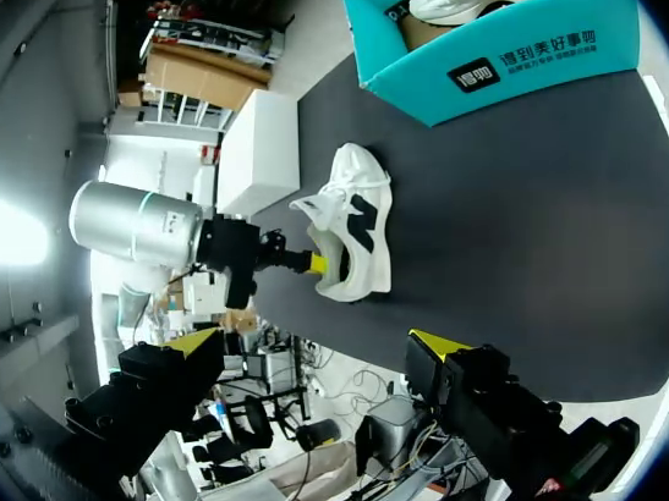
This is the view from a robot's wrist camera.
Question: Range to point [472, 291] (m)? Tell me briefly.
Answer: 0.32 meters.

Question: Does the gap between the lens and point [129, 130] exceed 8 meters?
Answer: no

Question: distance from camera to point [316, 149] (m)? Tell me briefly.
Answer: It's roughly 0.63 meters from the lens.

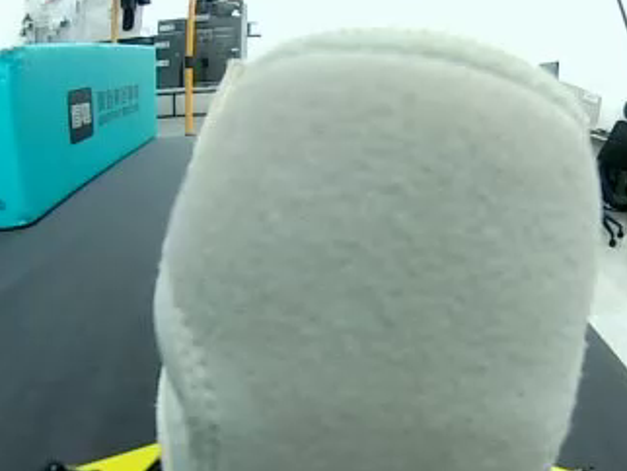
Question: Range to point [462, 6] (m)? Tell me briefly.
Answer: 2.72 meters.

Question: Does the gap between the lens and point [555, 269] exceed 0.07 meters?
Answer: no

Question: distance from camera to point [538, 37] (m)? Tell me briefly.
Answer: It's roughly 2.81 meters from the lens.

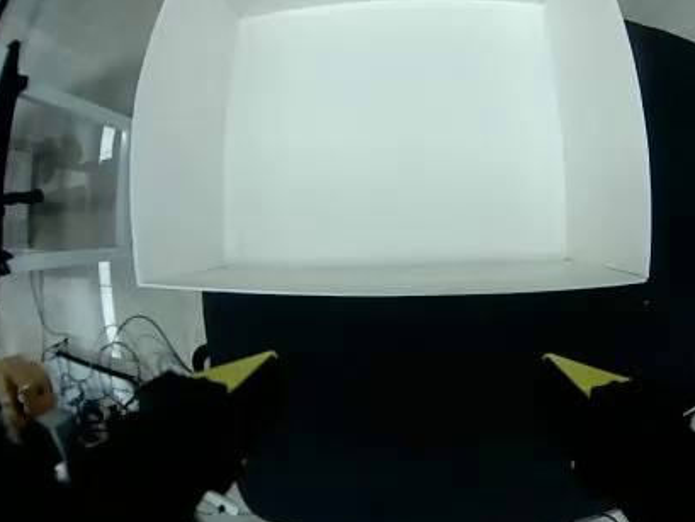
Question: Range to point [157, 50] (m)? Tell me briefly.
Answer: 0.24 meters.

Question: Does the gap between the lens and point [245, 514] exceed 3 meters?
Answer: no

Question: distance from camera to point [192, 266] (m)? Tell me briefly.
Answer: It's roughly 0.32 meters from the lens.

